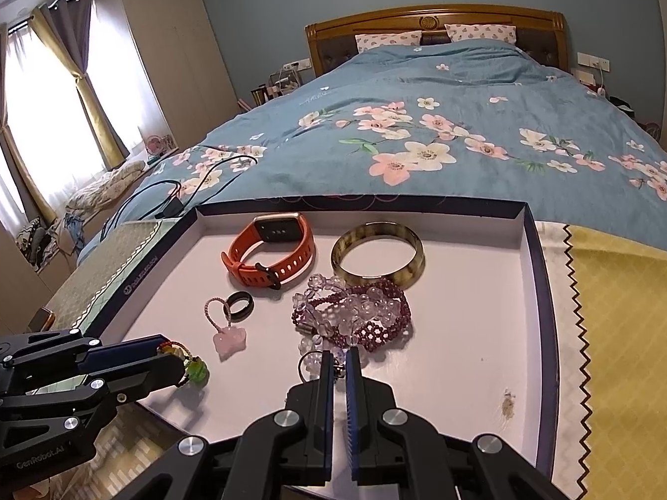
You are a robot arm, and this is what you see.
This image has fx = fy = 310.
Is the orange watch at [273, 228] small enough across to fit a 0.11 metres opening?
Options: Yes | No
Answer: Yes
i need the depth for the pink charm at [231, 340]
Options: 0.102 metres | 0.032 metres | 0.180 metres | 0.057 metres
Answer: 0.180 metres
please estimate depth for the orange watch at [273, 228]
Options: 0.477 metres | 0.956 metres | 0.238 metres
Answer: 0.238 metres
